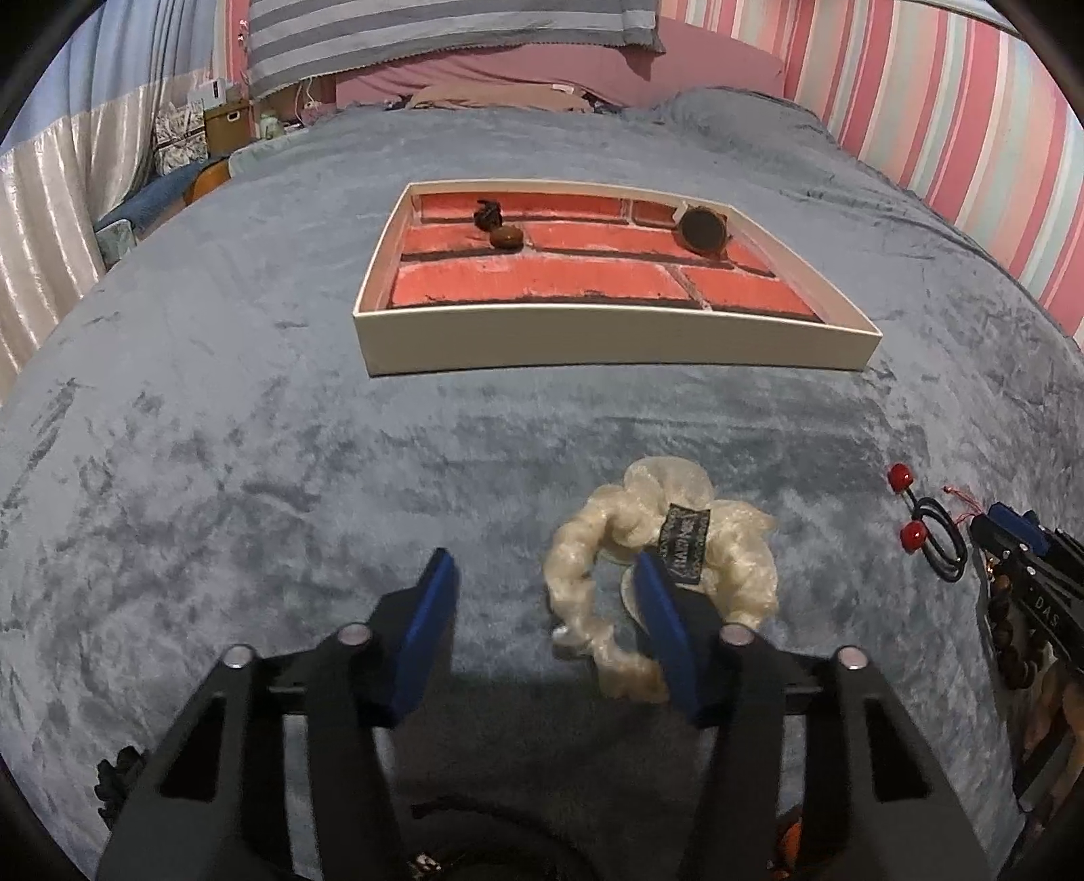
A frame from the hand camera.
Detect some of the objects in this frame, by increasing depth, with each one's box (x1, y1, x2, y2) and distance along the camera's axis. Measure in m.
1. beige hair scrunchie: [543, 457, 778, 702]; 0.105 m
2. brown storage box: [354, 179, 881, 376]; 0.178 m
3. dark round object: [489, 225, 524, 251]; 0.284 m
4. dark round object: [473, 200, 503, 232]; 0.306 m
5. dark round object: [677, 208, 727, 256]; 0.312 m

